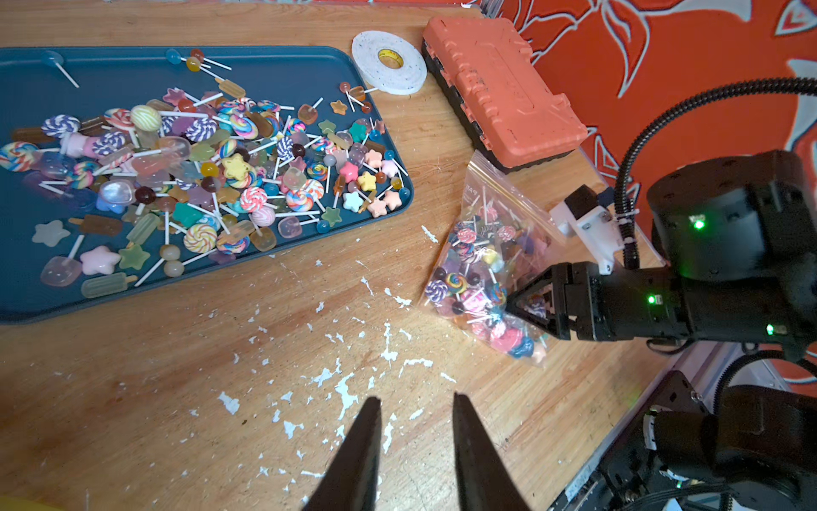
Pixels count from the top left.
By how much, and which way, is the blue tray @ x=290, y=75 off to the side of the gripper? I need it in centimeters. Round it. Use signs: + is right.
-17
Should the end effector go left or right so it's aligned with the ziploc bag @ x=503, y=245?
right
Along the approach direction, how far must the gripper still advance to reach the ziploc bag? I need it in centimeters. Round it.
27
What is the forward (approach-axis) distance from the jaw tips to the blue tray? I need it in centimeters. Round it.
38
How far is the blue tray displaced vertically from the end effector's aim, in the end effector frame? I need it in centimeters. Round it. Use signs: + is up.
11
